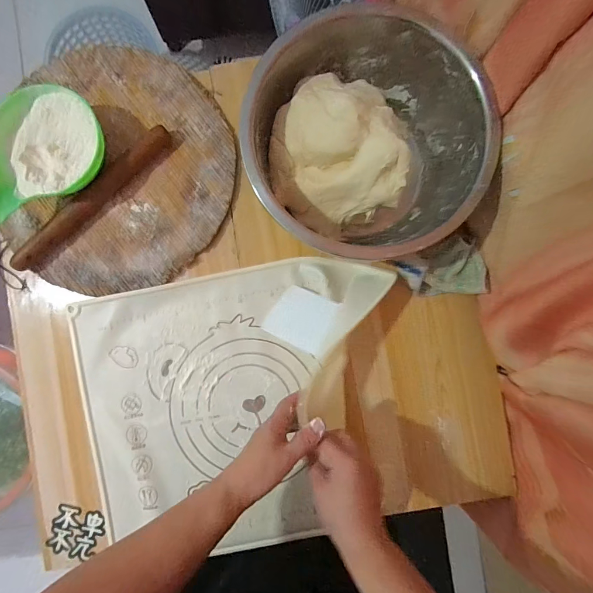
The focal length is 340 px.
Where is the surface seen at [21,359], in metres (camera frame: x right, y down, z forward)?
(-0.415, 0.095, 0.499)

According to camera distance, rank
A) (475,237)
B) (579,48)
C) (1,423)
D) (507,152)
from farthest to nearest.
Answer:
(1,423), (475,237), (507,152), (579,48)

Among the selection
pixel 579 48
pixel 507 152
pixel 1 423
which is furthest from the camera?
pixel 1 423

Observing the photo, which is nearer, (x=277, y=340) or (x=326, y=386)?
(x=326, y=386)

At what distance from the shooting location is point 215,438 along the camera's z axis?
19.51 inches

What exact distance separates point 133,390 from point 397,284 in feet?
1.382

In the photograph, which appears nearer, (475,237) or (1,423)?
(475,237)

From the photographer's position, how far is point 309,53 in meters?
0.414

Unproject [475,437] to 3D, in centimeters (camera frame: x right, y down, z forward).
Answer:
(26.3, 20.7, 51.1)

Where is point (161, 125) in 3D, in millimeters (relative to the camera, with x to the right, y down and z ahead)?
(-196, -247, 477)

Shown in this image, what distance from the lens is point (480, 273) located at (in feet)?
1.555

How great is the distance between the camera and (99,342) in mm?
495

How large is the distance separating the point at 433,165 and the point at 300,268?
240 millimetres

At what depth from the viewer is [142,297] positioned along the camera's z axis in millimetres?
494

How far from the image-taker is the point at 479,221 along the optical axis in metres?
0.462

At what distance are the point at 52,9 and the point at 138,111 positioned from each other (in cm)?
98.3

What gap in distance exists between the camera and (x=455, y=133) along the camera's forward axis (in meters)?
0.453

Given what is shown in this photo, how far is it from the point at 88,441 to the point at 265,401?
269 mm

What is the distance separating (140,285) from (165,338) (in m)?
0.087

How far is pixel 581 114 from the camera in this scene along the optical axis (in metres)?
0.267

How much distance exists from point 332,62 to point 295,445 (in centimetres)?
48.2

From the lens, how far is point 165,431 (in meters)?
0.495
